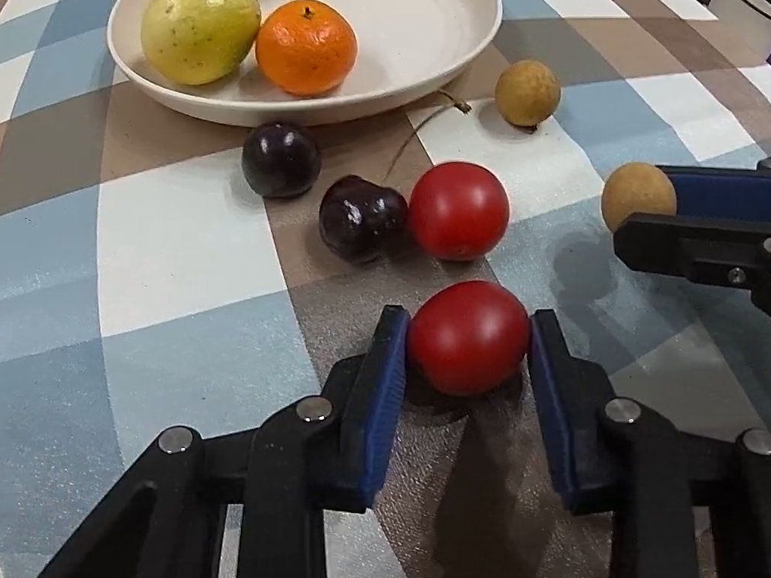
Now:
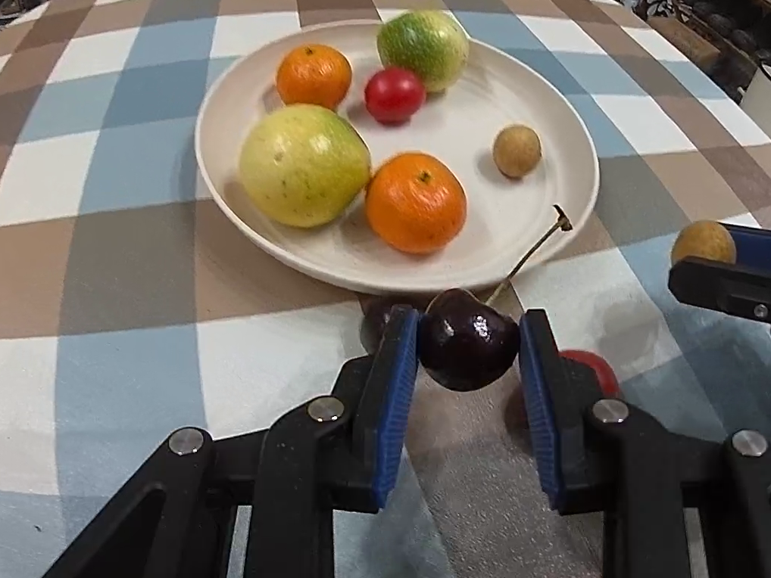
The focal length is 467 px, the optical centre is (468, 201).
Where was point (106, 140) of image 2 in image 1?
[39, 57]
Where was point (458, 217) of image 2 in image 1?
[345, 52]
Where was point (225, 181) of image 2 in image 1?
[134, 60]
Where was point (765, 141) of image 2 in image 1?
[710, 18]
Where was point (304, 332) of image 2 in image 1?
[198, 178]
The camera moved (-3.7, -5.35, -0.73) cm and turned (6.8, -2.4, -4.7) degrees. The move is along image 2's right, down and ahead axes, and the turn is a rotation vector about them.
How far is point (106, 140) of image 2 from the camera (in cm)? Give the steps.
Match in image 1: (39, 57)
Lens distortion: too large to triangulate
Depth by eye ≈ 22.3 cm
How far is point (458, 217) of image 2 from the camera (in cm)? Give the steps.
Match in image 1: (345, 52)
Lens distortion: too large to triangulate
Depth by eye ≈ 20.6 cm
